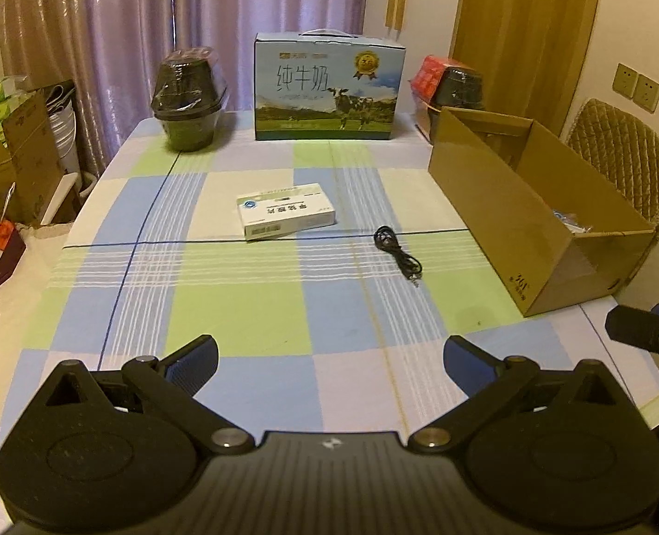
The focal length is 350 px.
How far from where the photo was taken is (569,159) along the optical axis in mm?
469

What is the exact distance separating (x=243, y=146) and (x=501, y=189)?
0.461 meters

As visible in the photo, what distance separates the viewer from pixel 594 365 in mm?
74

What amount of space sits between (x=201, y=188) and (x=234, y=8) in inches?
46.72

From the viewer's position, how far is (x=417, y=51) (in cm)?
85.5

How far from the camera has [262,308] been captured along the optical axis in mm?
362

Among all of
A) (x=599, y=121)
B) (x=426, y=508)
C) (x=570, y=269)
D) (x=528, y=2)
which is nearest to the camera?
(x=426, y=508)

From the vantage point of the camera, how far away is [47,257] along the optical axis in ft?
2.335

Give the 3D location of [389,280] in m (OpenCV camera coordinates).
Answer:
(0.071, 0.015, 0.406)

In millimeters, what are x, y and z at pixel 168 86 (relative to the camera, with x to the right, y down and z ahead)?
(-271, -301, 478)

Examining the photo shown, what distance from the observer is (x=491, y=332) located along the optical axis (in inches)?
14.06

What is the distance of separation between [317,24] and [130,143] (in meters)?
1.071

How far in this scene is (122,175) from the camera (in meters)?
0.522

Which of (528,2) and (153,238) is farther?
(528,2)

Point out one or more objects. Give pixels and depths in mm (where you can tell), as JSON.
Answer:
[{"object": "white medicine box", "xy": [286, 213], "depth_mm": 440}, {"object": "coiled black cable", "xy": [397, 255]}, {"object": "padded chair", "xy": [630, 155]}, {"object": "blue milk carton", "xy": [329, 85], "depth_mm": 571}, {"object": "open cardboard box", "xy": [524, 220], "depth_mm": 356}]

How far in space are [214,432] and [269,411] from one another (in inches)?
9.38

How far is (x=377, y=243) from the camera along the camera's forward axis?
1.457 feet

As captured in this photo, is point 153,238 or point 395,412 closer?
point 395,412
